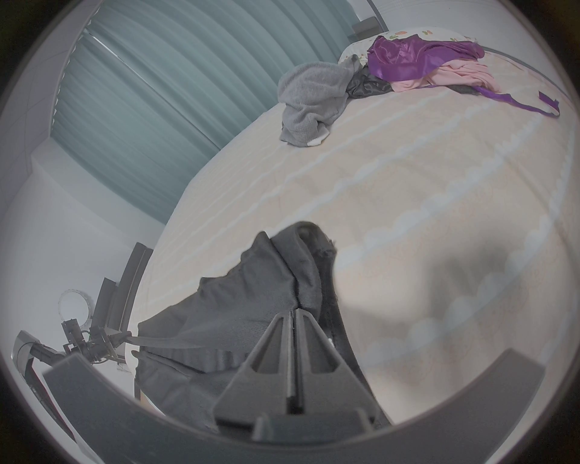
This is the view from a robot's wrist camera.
Input: Find the depth of point <185, 115>. Measure in centimetres. Number only.
Output: 103.8
Input: Estimate the true distance between point <426, 232> and point <317, 187>. Measure in centimetres. Number only.
Output: 13.0
Input: Estimate, in the real 3D scene, the distance from point <349, 203> to point <366, 113>. Measure in centimetres. Number only.
Output: 20.9
Input: What is the true 3D distance from point <185, 115> to point <401, 356>, in centimetres? Number only.
Output: 180.2
Input: What's the distance from my viewpoint to point <426, 232>, in centimetres? Number only.
Output: 9.6
Input: Depth of point <349, 203> from the viewer, in centimetres? Number only.
Output: 15.2
